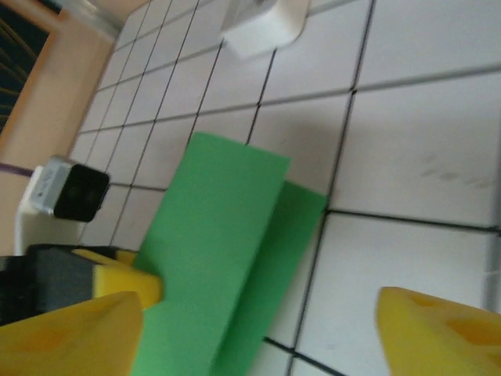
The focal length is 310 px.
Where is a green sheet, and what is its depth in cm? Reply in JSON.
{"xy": [202, 244], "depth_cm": 19.1}
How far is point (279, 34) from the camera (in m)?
0.306
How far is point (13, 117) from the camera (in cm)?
62.9
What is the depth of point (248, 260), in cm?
17.6
